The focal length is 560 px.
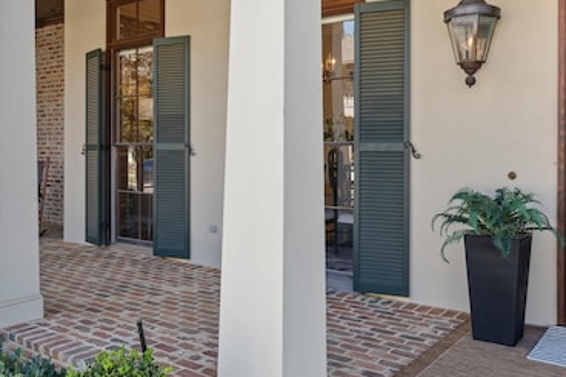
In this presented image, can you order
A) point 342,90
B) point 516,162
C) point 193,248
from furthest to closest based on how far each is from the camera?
point 193,248
point 342,90
point 516,162

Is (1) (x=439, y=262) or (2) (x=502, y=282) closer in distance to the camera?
(2) (x=502, y=282)

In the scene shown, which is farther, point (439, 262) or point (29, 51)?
point (439, 262)

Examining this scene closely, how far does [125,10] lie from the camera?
5.84 metres

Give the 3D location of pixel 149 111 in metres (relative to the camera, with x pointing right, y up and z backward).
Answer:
(-1.41, 0.81, -5.79)

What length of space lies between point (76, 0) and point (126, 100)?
1416 millimetres

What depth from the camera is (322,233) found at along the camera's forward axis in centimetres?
213

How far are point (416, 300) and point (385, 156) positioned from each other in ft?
3.40

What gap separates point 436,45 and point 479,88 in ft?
1.38

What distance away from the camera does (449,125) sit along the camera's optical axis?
383 cm

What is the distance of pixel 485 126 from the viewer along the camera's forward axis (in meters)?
3.71

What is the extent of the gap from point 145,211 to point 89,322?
8.69 feet

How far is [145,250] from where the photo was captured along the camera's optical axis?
19.0 ft

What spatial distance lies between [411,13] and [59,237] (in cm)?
495

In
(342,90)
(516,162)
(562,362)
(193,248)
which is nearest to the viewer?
(562,362)

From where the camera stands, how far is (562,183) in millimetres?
3487

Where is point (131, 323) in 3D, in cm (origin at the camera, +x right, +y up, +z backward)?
(-92, -82, -335)

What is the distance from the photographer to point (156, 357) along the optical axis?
109 inches

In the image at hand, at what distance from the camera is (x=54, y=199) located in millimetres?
7871

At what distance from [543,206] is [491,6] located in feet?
4.18

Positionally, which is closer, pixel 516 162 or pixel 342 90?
pixel 516 162

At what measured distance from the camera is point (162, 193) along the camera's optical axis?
5.39 m

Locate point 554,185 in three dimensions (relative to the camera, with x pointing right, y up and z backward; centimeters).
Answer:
(164, 2, -351)
